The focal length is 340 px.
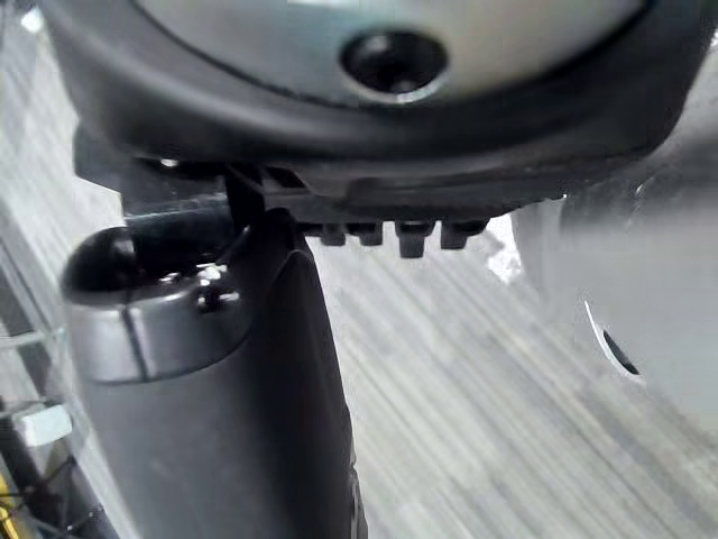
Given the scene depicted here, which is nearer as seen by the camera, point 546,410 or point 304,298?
point 304,298

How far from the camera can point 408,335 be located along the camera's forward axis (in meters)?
0.84

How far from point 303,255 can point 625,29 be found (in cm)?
6.0

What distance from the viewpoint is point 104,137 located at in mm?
51

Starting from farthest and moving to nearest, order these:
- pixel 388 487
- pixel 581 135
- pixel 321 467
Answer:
pixel 388 487 → pixel 321 467 → pixel 581 135

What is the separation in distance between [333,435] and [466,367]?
2.601 feet

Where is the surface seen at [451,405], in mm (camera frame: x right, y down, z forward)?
(215, 332, 853)

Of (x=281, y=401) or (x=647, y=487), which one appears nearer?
(x=281, y=401)

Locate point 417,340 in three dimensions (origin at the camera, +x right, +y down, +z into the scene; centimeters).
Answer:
(12.8, 16.5, 83.8)

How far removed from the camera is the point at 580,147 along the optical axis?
5.0cm

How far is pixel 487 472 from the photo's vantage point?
2.846 feet

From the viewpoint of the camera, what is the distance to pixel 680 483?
2.218 ft

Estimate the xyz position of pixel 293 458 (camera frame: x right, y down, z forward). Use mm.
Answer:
(-14, 34, 63)

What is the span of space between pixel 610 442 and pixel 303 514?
89.1 cm

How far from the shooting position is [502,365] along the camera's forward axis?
76.9 centimetres

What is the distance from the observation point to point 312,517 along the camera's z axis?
72 millimetres

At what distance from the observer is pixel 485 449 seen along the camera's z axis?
85.0 centimetres

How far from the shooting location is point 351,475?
93mm

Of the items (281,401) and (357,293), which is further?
(357,293)

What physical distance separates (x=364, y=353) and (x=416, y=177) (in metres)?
0.89

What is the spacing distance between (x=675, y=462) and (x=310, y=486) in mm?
935

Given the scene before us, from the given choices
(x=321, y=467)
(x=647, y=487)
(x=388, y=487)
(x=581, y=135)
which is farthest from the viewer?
(x=388, y=487)

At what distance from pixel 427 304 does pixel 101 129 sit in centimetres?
77.6
